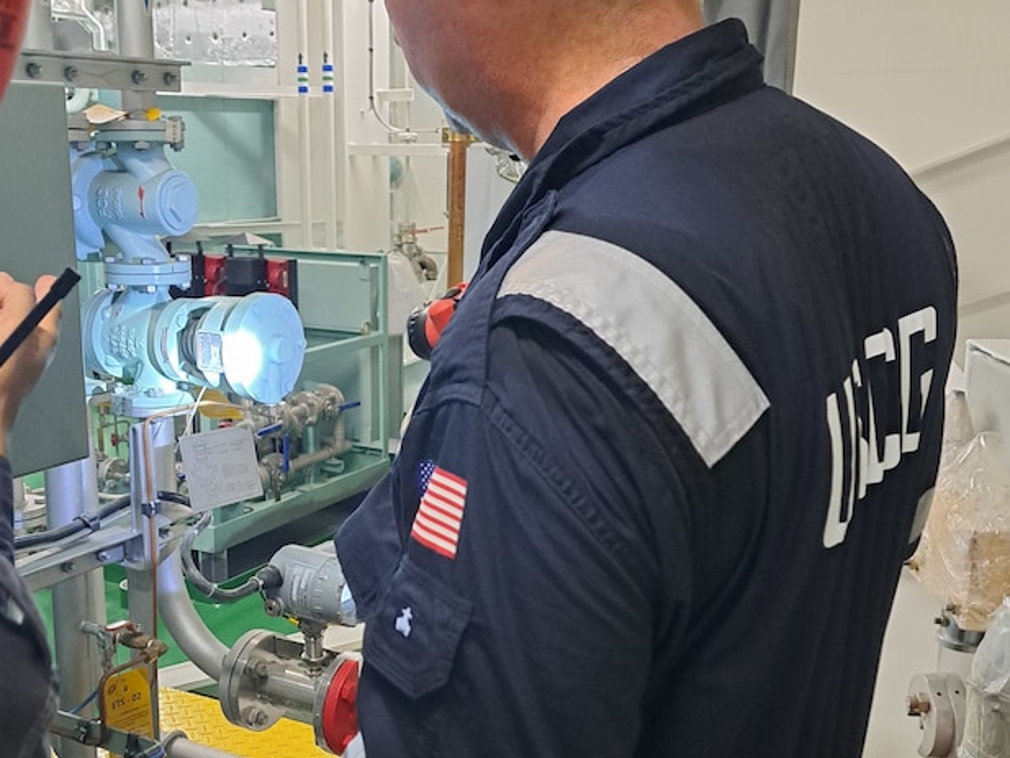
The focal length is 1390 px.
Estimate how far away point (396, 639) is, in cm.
75.3
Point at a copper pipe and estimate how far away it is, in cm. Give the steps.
Position in the image: (455, 202)
Endpoints: (452, 287), (457, 130)
Apparent size = sqrt((457 - 452)**2 + (287 - 130)**2) = 157 px
True size ~ 27.3 cm
Depth = focal length * true size / apparent size = 1390 * 27.3 / 157 = 241.7 cm
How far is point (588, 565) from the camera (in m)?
0.716
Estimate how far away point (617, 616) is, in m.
0.720
